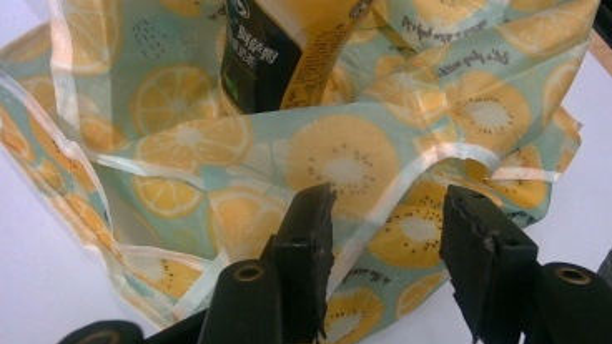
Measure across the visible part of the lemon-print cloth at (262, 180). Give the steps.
True size ≈ 27.6 cm
Edges: (32, 180), (556, 180)
Apparent size = 556 - 32 = 524 px
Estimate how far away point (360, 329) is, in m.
0.182
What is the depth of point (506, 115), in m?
0.173
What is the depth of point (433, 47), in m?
0.209
